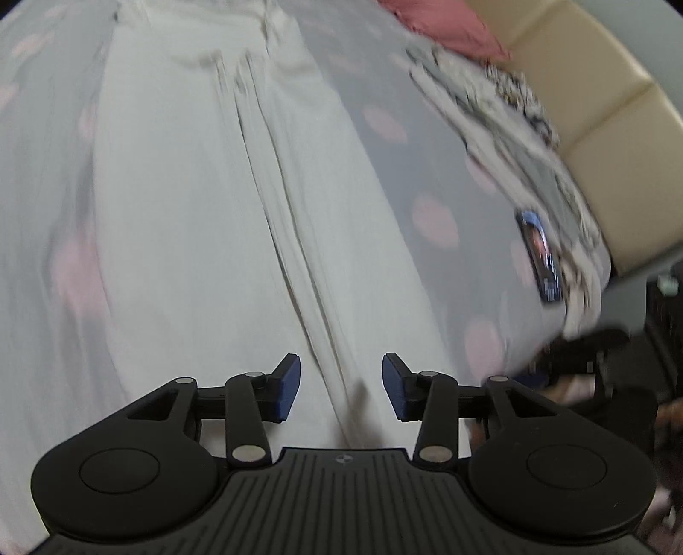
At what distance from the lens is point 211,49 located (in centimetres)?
28.9

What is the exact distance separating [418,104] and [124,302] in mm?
506

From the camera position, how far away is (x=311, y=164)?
0.920 ft

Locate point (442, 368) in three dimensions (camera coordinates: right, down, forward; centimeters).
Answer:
(8.2, 7.1, 25.3)

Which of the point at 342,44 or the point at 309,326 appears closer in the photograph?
the point at 309,326

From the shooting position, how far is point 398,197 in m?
0.325

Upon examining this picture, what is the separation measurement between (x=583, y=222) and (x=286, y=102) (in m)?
0.586

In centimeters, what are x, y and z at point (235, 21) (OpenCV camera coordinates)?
(-16.7, -40.1, 34.1)

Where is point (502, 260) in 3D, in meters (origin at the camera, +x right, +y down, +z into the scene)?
(0.209, -0.031, 0.386)

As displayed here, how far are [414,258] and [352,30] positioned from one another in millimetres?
547

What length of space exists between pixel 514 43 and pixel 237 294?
1.364 metres

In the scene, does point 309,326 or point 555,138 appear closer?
point 309,326

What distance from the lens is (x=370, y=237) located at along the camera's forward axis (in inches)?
10.80

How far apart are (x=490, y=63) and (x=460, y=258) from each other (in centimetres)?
105.7

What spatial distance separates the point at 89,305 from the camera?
0.148m

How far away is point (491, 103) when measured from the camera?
50.4cm

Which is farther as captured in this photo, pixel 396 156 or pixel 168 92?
pixel 396 156

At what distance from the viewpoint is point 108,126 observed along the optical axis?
0.620ft

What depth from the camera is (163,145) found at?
21.0cm

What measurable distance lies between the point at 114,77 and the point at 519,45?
1.317 metres

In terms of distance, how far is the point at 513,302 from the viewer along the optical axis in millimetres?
363

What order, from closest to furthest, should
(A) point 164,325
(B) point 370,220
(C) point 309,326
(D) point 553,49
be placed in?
(A) point 164,325 → (C) point 309,326 → (B) point 370,220 → (D) point 553,49

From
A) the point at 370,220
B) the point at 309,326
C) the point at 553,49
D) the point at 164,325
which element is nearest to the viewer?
the point at 164,325
